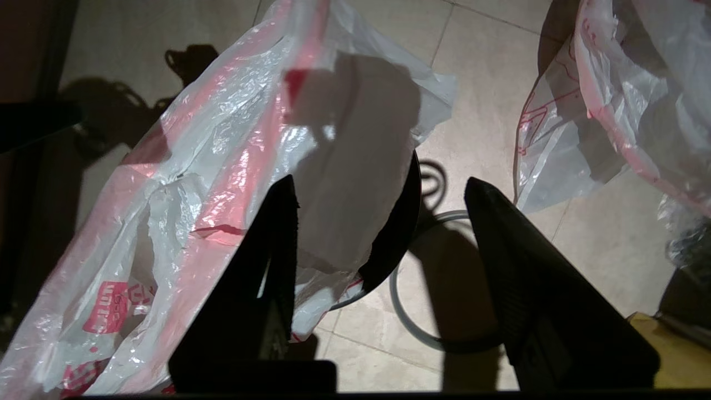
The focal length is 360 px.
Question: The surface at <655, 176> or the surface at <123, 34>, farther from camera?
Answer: surface at <123, 34>

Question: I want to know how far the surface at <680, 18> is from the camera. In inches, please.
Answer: 16

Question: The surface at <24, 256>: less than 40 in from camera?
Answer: yes

